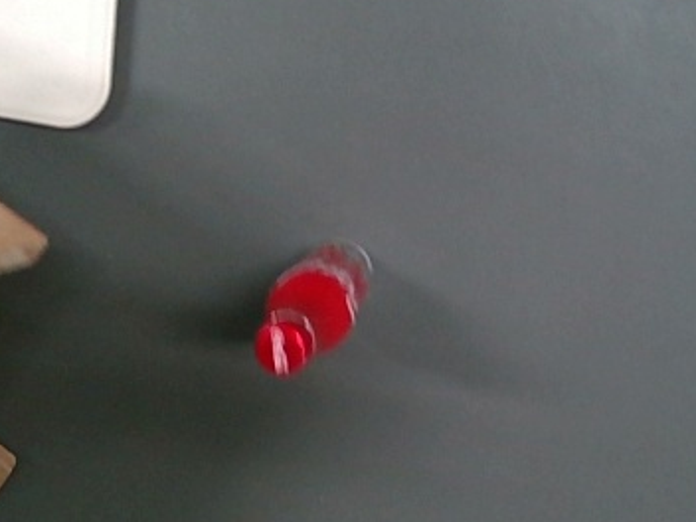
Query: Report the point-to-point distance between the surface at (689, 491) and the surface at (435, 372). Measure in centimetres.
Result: 23
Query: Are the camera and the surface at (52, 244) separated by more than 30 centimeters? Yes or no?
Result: yes
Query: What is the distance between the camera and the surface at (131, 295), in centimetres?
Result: 60
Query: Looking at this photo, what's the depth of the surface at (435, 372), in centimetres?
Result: 58
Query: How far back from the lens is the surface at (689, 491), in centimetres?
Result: 58
